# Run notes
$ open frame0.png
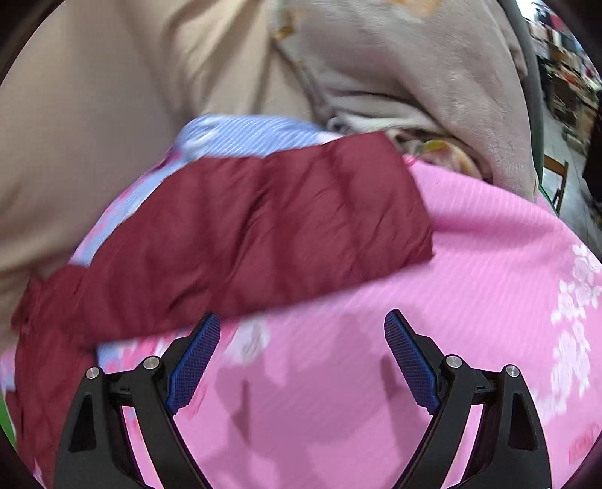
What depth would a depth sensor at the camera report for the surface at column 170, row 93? 34.8 centimetres.
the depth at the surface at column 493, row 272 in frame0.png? 13.3 centimetres.
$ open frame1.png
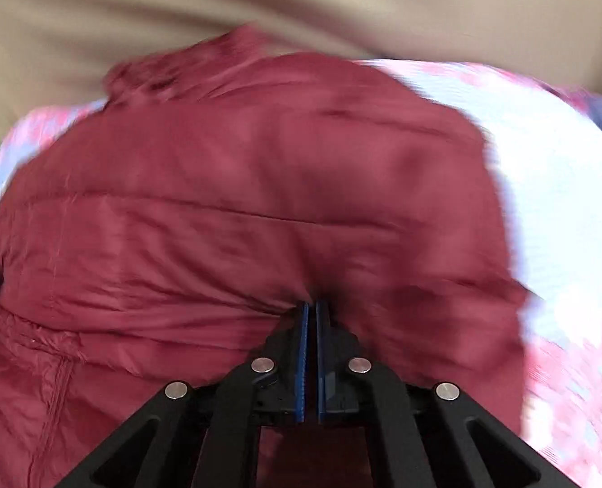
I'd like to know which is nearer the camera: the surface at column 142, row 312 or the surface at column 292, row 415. The surface at column 292, row 415.
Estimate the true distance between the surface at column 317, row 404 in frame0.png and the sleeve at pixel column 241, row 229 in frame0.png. 13.6 centimetres.
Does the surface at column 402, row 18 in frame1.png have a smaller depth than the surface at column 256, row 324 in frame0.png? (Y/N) N.
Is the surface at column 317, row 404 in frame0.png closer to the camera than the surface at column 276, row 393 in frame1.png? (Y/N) N.
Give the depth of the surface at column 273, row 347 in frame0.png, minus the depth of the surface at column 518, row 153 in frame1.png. -4.7 centimetres.
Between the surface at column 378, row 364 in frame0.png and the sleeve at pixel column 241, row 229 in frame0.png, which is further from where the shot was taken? The sleeve at pixel column 241, row 229 in frame0.png.
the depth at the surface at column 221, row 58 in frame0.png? 20.1 centimetres.
